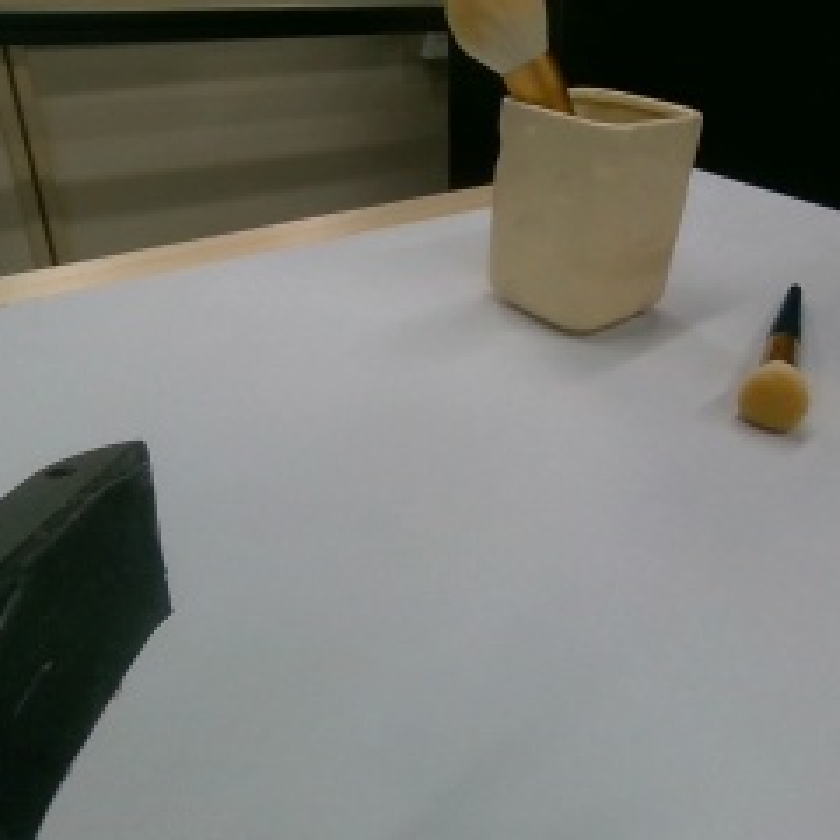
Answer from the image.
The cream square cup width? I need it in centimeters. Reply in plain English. roughly 9.8 centimetres
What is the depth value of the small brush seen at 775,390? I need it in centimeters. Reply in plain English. 32.4 centimetres.
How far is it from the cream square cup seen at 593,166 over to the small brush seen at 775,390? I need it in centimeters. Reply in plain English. About 13.1 centimetres, straight-line.
